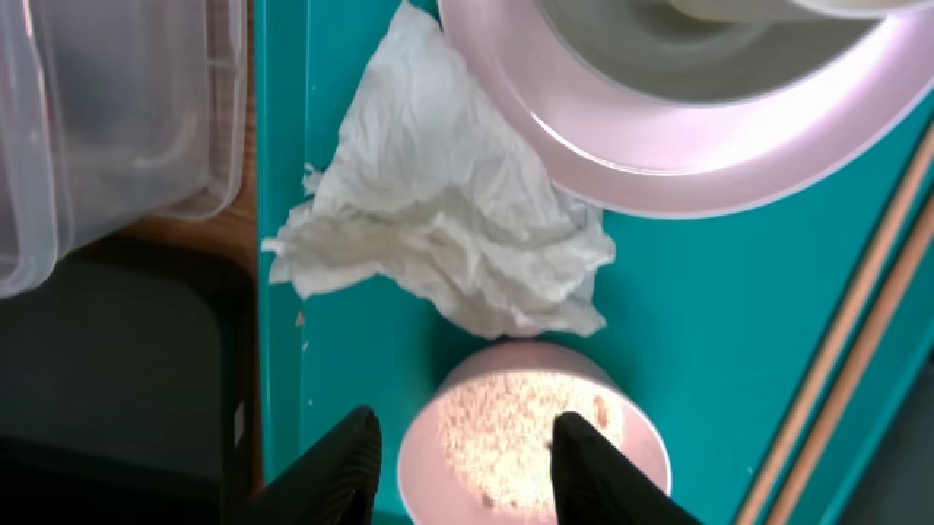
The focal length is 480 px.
- how should the end effector move to reach the small bowl @ (440, 502), relative to itself
- Left by 1 cm, down by 14 cm, forward by 9 cm.
